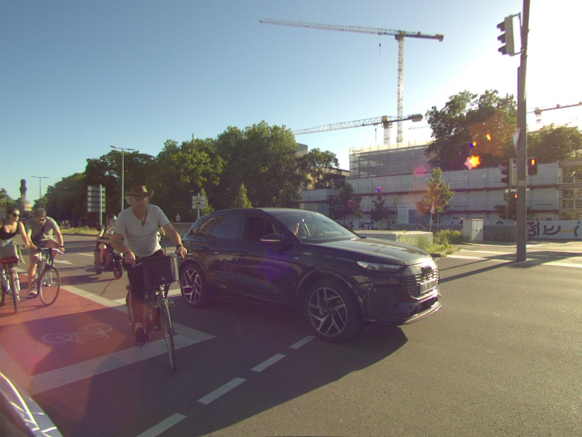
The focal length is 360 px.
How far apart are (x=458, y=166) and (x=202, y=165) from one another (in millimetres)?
52183

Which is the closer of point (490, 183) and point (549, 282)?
point (549, 282)

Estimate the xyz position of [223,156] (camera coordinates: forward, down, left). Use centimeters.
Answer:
(7957, -1299, 1457)

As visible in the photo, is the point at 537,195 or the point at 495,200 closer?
the point at 537,195

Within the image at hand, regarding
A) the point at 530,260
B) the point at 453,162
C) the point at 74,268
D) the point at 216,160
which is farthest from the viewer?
the point at 216,160

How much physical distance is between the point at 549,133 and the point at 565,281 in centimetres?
6448

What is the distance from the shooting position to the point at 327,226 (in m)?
6.32

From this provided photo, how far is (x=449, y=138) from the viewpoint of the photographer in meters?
62.8

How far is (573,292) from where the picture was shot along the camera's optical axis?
6.60 meters

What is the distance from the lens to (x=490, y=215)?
45284 millimetres

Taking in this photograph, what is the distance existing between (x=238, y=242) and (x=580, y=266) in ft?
33.1

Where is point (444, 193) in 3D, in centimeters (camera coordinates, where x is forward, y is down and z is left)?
(2941, -197, -1269)

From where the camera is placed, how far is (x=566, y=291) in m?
6.66

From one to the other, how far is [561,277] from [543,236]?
3892 centimetres

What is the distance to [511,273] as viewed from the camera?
347 inches

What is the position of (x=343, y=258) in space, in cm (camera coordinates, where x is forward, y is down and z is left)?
(435, 46, -64)

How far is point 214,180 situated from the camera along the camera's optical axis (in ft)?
256

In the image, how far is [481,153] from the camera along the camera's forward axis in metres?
58.0

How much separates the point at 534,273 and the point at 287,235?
255 inches

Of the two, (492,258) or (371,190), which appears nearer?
(492,258)

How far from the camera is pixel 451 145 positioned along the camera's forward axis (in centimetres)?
5614

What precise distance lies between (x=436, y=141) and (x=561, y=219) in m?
21.3

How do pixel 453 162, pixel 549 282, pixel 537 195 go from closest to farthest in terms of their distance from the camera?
pixel 549 282 < pixel 537 195 < pixel 453 162
